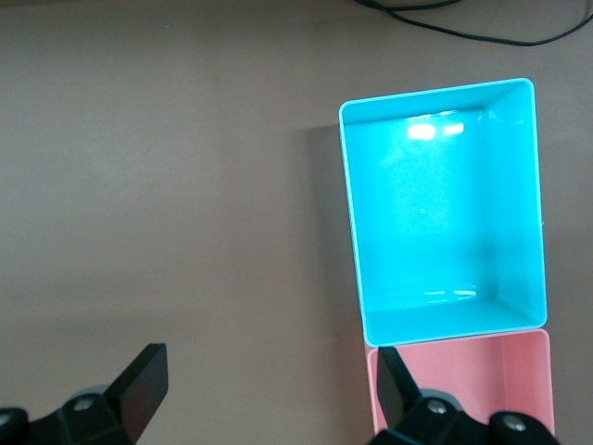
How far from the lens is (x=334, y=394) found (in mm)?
581

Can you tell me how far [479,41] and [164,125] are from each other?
48.7 cm

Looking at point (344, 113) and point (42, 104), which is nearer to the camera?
point (344, 113)

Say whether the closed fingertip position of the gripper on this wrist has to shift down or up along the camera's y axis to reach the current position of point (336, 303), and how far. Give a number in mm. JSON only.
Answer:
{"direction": "down", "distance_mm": 66}

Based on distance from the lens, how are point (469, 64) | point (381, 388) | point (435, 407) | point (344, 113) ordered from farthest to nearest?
point (469, 64) > point (344, 113) > point (381, 388) > point (435, 407)

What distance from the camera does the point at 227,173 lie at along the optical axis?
21.66 inches

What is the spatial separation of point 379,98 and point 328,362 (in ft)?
1.329

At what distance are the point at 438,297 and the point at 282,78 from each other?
0.414 meters

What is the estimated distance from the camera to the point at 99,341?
0.580 meters

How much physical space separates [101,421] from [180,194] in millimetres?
484

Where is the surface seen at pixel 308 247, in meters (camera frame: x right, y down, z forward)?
(0.014, 0.036, 0.559)

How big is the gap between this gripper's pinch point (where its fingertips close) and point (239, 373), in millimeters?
464

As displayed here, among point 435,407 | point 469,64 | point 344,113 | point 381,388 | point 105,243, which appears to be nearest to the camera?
point 435,407

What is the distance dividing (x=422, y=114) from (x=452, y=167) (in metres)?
0.092

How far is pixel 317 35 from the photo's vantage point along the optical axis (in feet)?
1.731

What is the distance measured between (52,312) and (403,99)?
62.6cm

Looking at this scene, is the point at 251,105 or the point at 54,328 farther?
the point at 54,328

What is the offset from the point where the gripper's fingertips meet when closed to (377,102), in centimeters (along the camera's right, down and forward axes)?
(11.0, -21.3, 28.8)

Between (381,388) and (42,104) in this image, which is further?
(42,104)

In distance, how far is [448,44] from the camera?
52.5 centimetres

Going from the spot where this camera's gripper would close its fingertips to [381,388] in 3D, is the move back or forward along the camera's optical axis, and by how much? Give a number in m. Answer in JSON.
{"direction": "back", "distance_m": 0.023}

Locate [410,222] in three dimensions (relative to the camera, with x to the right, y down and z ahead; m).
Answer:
(0.172, -0.003, 0.551)

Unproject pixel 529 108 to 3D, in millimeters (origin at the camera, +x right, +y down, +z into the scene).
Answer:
(284, -143, 438)

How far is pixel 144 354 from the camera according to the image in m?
0.136

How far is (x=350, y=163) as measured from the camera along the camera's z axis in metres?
0.544

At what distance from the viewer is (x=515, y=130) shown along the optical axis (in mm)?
469

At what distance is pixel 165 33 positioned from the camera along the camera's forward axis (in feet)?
1.744
